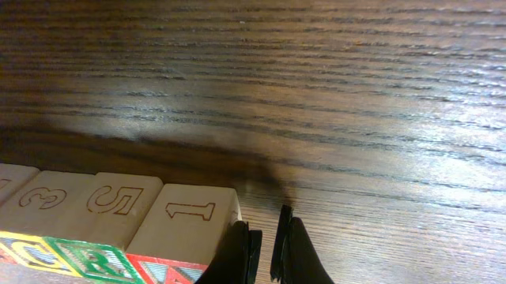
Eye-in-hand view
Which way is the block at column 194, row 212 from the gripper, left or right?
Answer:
left
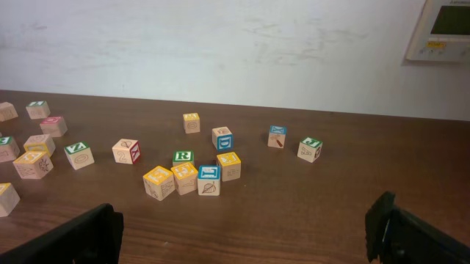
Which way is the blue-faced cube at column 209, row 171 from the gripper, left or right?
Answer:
left
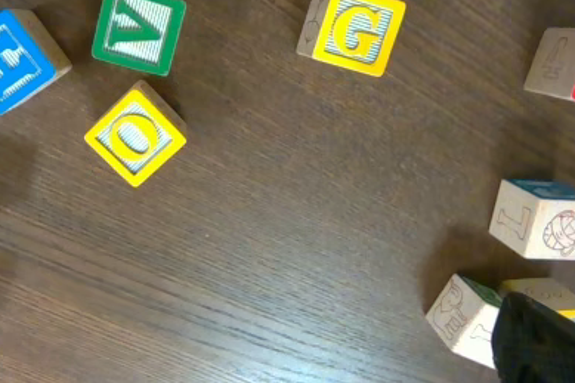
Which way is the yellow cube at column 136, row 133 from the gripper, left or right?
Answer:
left
